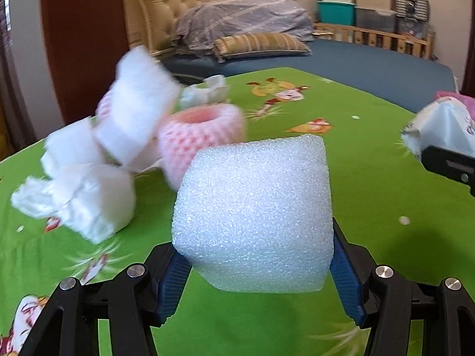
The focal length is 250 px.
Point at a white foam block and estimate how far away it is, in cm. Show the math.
Location: (255, 210)
Opposite edges: (172, 219), (332, 212)
Apparent size = √((332 − 172)² + (219 − 212)²) = 160 px
Actual size ≈ 6.3 cm
Distance = focal length × actual size ÷ apparent size = 250 × 6.3 ÷ 160 = 9.8 cm
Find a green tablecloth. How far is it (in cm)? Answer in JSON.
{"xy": [359, 178], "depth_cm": 23.8}
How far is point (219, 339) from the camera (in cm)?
11.9
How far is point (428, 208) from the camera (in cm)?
19.5
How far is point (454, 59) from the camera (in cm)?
268.6
